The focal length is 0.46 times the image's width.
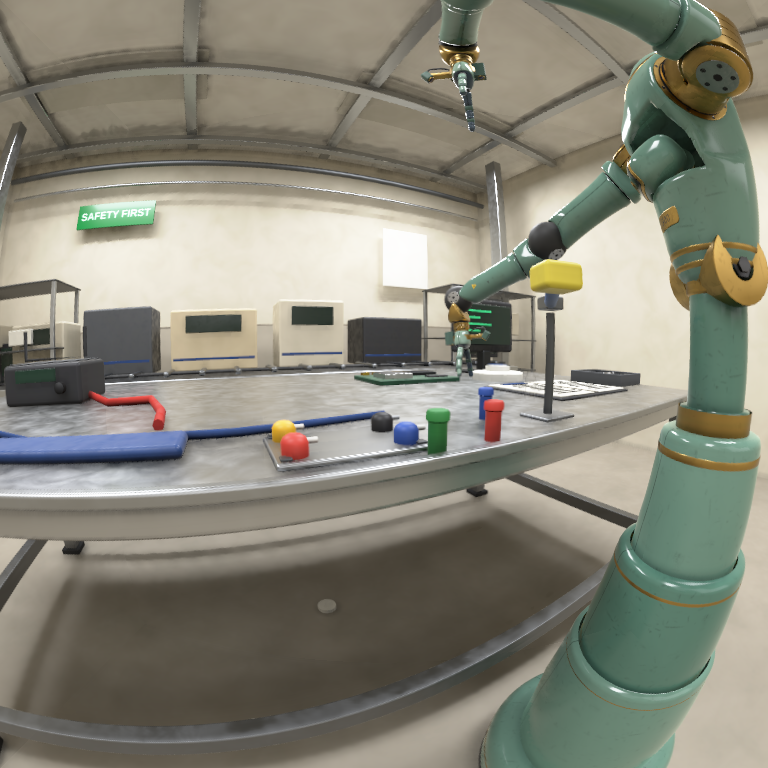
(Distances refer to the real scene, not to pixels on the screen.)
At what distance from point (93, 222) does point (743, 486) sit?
15.314 feet

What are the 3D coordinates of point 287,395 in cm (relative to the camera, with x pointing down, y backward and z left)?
(3.4, -103.1, 28.8)

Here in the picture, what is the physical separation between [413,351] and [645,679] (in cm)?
306.4

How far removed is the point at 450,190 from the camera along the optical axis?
467.8 centimetres

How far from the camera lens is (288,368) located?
2530 mm

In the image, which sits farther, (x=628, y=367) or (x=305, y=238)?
(x=305, y=238)

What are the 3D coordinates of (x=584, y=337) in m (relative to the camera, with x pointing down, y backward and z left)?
(-0.521, -3.515, -2.244)

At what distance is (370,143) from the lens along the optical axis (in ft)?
11.518

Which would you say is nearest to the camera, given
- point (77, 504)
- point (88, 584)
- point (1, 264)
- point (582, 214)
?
point (77, 504)

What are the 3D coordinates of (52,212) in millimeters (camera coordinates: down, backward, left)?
(-1976, -2454, 3819)

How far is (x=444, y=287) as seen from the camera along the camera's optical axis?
3.301 meters

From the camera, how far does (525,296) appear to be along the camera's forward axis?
3.637 metres

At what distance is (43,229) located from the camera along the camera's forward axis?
2436 millimetres

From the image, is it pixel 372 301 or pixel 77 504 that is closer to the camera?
pixel 77 504

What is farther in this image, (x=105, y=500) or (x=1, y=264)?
(x=1, y=264)

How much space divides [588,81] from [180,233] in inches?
172.17

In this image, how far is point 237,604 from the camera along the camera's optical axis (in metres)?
1.117

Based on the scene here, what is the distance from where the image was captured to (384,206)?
4264mm

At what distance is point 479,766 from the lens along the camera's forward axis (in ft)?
1.497

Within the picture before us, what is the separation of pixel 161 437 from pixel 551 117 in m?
4.105

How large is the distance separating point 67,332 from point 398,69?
3.465 metres

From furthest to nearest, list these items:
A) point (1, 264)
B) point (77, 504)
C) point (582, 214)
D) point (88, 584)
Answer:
1. point (1, 264)
2. point (88, 584)
3. point (582, 214)
4. point (77, 504)

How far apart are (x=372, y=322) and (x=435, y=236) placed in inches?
92.64
